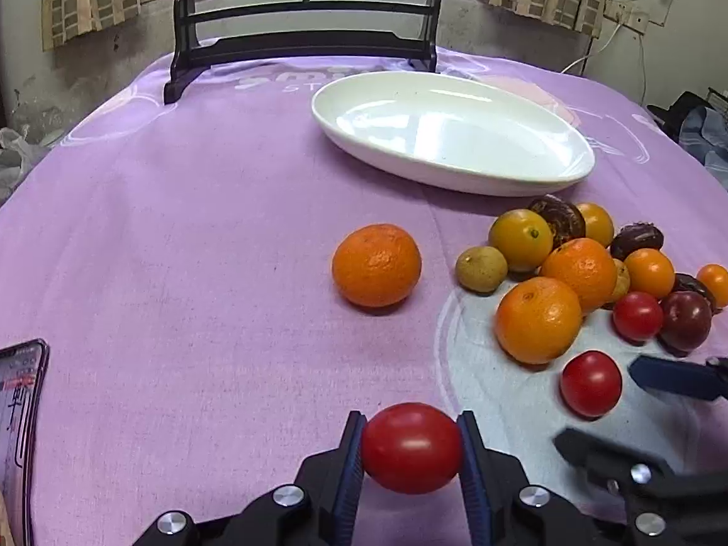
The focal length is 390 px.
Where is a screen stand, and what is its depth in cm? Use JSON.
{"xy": [302, 34], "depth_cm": 39.7}
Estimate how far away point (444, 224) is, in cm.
24.5
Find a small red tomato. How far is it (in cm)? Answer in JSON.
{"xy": [411, 448], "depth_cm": 10.3}
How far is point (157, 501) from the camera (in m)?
0.120
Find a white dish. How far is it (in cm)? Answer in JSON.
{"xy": [453, 132], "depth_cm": 33.2}
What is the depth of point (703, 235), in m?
0.312
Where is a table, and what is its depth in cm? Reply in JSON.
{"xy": [196, 242], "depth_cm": 20.6}
